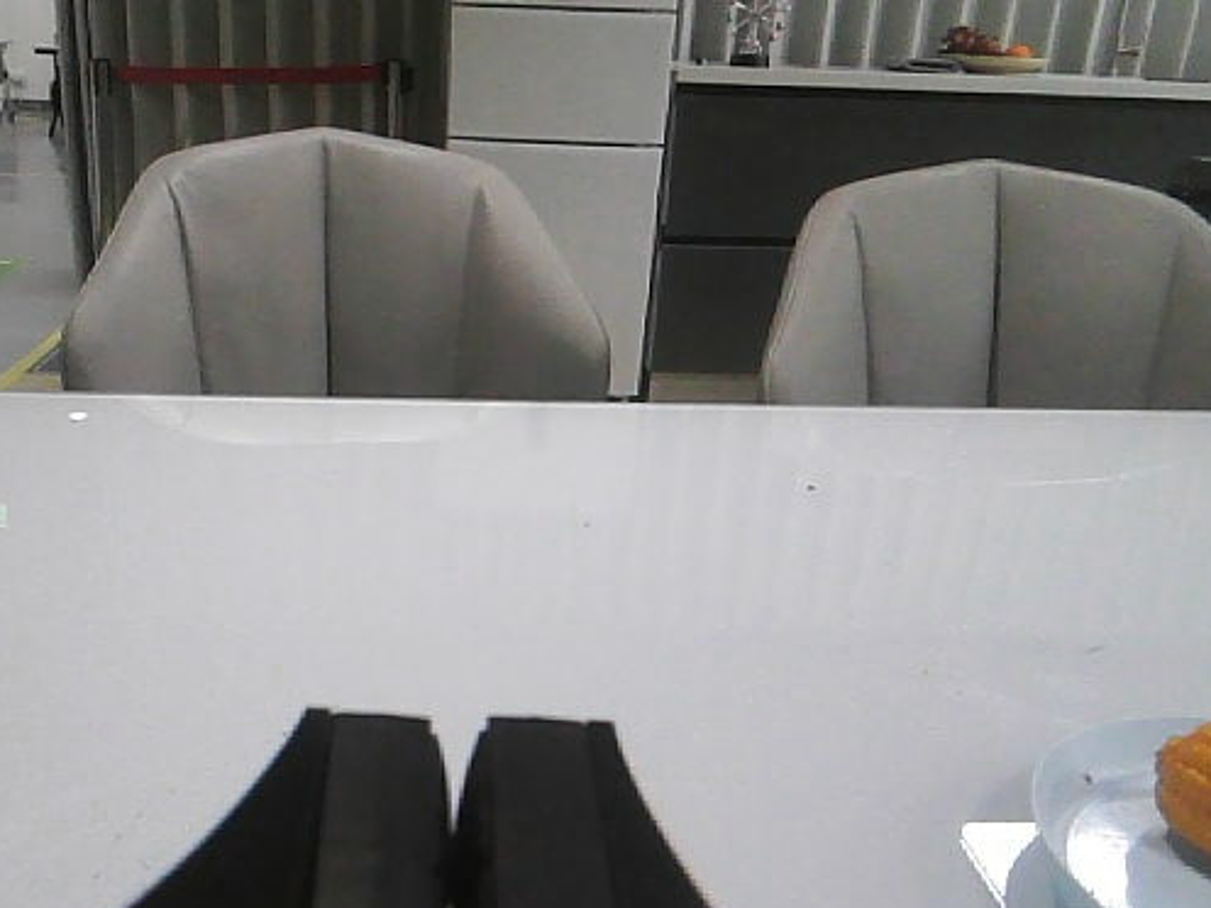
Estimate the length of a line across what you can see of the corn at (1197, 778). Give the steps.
Actual size: about 4.1 cm
Edges: (1197, 728), (1197, 848)
Size in pixels = 848 - 728 = 120 px
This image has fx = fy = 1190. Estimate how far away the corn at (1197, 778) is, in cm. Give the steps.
Distance from the camera = focal length * actual size / size in pixels = 1190 * 4.1 / 120 = 40.7 cm
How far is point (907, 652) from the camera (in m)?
0.551
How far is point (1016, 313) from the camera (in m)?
1.110
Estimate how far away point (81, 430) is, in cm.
81.1
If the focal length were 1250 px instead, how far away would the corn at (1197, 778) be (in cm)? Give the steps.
Distance from the camera = focal length * actual size / size in pixels = 1250 * 4.1 / 120 = 42.7 cm
